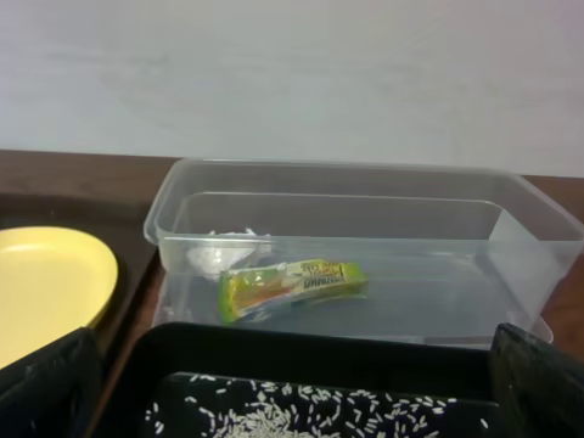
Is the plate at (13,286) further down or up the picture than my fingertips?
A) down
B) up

B

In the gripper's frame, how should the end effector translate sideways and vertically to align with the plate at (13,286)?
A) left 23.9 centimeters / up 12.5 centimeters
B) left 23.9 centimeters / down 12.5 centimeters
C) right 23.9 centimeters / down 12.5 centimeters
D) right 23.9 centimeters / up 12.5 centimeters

B

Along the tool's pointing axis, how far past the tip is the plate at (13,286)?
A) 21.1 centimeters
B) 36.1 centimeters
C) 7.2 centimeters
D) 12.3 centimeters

A

